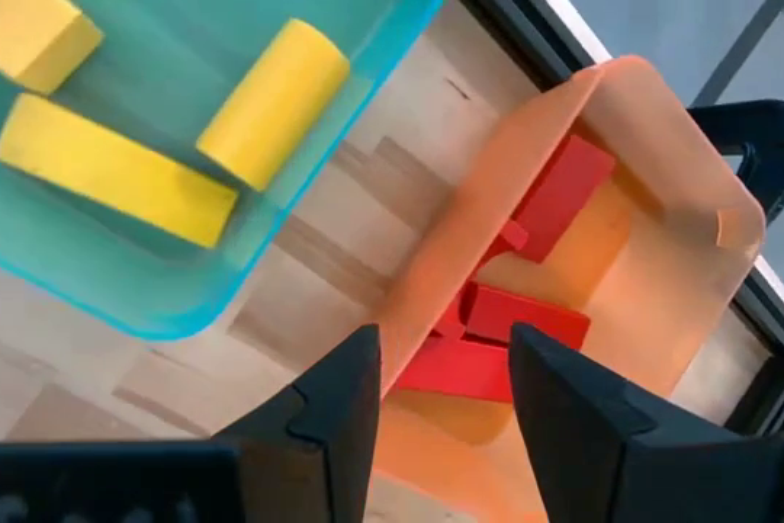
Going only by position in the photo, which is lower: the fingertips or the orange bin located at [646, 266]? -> the fingertips
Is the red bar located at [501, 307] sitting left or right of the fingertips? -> right
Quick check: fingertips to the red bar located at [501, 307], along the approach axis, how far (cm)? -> 11.5 cm
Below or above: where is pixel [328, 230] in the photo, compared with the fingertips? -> above
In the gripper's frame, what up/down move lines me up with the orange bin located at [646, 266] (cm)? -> 3.9 cm down
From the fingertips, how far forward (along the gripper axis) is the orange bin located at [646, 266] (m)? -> 0.152 m
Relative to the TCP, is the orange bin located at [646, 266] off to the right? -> yes
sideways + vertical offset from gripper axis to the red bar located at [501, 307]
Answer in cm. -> 3.7 cm right and 4.6 cm down
